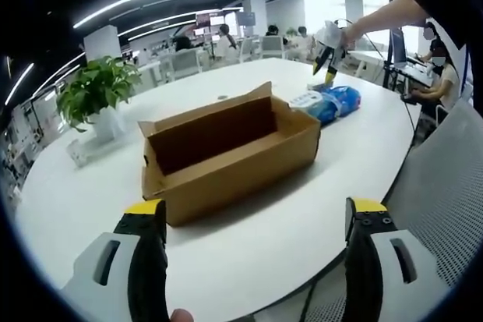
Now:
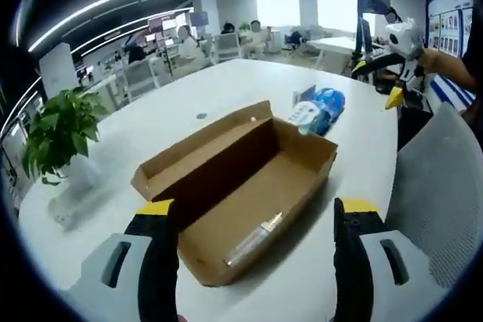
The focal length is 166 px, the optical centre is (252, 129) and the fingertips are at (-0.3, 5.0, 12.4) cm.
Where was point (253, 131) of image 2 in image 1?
[249, 103]
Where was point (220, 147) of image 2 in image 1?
[216, 110]
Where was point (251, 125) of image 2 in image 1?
[250, 99]
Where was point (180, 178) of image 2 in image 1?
[174, 126]
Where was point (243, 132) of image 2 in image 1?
[240, 103]
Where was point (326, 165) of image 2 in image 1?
[301, 135]
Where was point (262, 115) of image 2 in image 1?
[263, 94]
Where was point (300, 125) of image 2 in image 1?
[298, 108]
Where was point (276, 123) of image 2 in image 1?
[273, 101]
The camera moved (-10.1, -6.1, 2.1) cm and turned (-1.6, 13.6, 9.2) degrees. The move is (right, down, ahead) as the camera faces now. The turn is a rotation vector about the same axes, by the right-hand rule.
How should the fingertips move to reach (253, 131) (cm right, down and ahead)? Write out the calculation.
Match in image 1: (249, 103)
Lens distortion: small
Without the rotation = (249, 103) rotated by (1.6, -13.6, -9.2) degrees = (204, 101)
Parallax in x = 204 - 253 = -49 px
Pixels from centre = 204 - 252 = -48 px
Depth = (focal length * move right - pixels from centre * move ahead) / parallax = (166 * (-10.1) - (-48) * 2.1) / (-49) = (-1676.6 - (-100.8)) / (-49) = -1575.8 / (-49) = 32.2 cm
Right of the camera = (x - centre x) * depth / focal length = (253 - 252) * 32.2 / 166 = 0.2 cm
Down from the camera = (y - centre y) * depth / focal length = (131 - 129) * 32.2 / 166 = 0.4 cm
Offset = (right, down, depth) - fingertips = (0.2, 0.4, 32.2) - (-0.3, 5.0, 12.4) = (0.5, -4.6, 19.8) cm
If I closed now, would that point be between the fingertips? no
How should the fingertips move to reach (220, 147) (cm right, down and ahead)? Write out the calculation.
Match in image 1: (216, 110)
Lens distortion: small
Without the rotation = (216, 110) rotated by (1.6, -13.6, -9.2) degrees = (168, 113)
Parallax in x = 168 - 220 = -52 px
Pixels from centre = 168 - 252 = -84 px
Depth = (focal length * move right - pixels from centre * move ahead) / parallax = (166 * (-10.1) - (-84) * 2.1) / (-52) = (-1676.6 - (-176.4)) / (-52) = -1500.2 / (-52) = 28.9 cm
Right of the camera ~ -5.6 cm
Down from the camera ~ 3.3 cm
Offset = (right, down, depth) - fingertips = (-5.6, 3.3, 28.9) - (-0.3, 5.0, 12.4) = (-5.3, -1.7, 16.5) cm
If I closed now, would that point be between the fingertips? no
